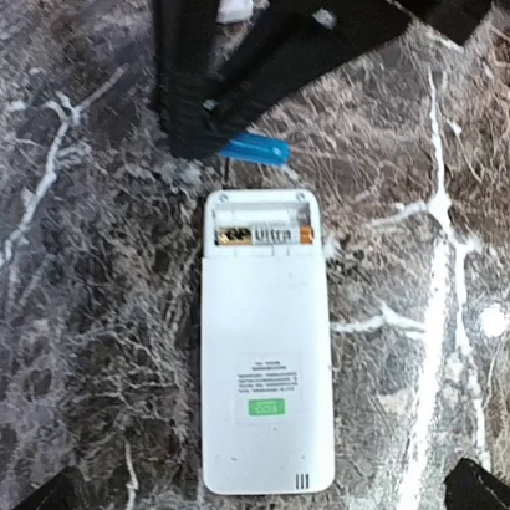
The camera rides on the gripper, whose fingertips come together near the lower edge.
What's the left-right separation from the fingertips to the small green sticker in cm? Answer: I'd say 0.3 centimeters to the left.
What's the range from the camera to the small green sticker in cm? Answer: I'd say 16.7 centimeters.
